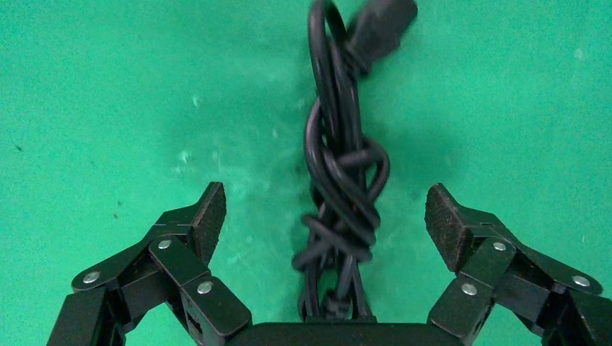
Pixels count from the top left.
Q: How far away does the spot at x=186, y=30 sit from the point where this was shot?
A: Roughly 156 mm
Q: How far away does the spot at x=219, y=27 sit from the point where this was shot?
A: Roughly 156 mm
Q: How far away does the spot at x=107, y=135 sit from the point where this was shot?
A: Roughly 168 mm
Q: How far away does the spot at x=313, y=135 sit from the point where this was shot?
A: Roughly 145 mm
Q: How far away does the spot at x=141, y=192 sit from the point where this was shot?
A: Roughly 177 mm
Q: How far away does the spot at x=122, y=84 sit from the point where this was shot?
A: Roughly 162 mm
